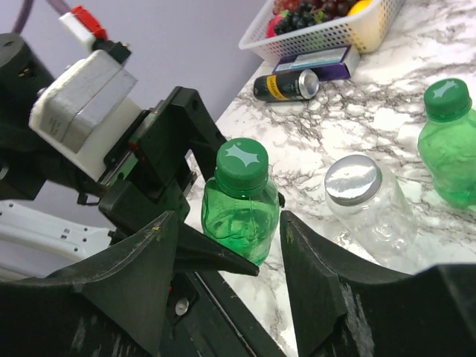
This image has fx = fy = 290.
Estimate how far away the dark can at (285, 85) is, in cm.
58.0
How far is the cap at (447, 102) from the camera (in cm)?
23.5
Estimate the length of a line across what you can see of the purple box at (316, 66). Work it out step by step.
Actual span ~ 5.6 cm
Opposite edges: (314, 52), (319, 79)
Span in pixels = sqrt((319 - 314)**2 + (79 - 52)**2) = 27 px
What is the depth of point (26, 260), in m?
0.680
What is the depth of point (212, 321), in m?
0.455
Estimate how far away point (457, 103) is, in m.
0.225
